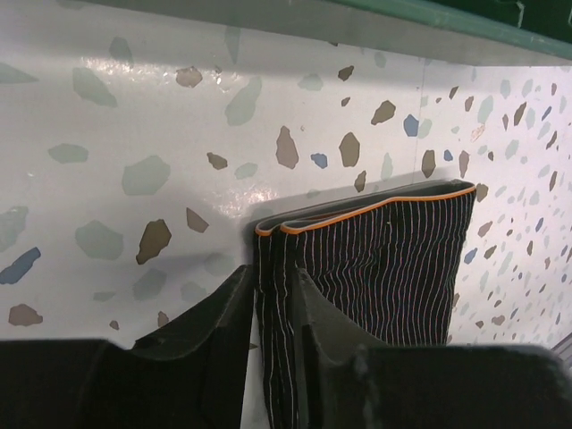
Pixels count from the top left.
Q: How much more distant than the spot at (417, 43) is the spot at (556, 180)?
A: 21.3 cm.
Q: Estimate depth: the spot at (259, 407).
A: 20.9 cm.
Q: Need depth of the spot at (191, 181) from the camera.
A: 14.8 cm.
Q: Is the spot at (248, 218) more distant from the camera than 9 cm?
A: Yes.
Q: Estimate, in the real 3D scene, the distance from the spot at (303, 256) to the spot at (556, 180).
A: 31.7 cm.
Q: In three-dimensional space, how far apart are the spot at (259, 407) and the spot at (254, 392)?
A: 1.4 cm.
